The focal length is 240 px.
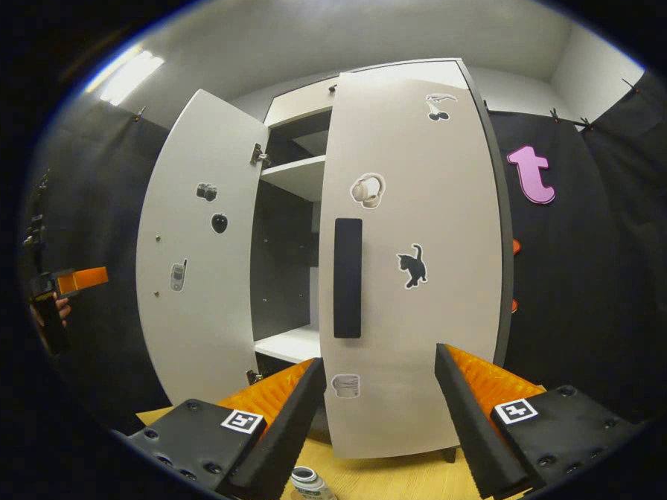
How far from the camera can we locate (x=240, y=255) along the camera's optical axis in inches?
20.03

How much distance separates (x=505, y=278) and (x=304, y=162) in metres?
0.460

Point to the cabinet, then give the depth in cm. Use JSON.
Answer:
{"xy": [288, 227], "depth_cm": 69.9}

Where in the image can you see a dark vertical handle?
[348,277]

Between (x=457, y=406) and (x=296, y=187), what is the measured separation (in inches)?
26.01

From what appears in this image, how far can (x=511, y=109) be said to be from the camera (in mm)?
936

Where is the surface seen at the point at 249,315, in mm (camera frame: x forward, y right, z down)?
(531, -206, 174)

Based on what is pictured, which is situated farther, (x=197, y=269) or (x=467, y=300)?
(x=197, y=269)

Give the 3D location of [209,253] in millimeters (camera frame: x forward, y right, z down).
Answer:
(431, -249, 6)

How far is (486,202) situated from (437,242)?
4.26 inches

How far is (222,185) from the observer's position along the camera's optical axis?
44.8 cm

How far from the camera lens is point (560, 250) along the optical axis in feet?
1.908

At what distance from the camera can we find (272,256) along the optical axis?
632 millimetres

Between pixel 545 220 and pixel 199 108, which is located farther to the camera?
pixel 545 220

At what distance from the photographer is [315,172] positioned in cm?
52.8

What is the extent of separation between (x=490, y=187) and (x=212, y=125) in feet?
1.773

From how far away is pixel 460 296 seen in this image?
29.1 centimetres

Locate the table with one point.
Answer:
(400, 487)

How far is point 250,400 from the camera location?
3.49 inches

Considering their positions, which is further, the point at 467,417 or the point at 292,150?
the point at 292,150
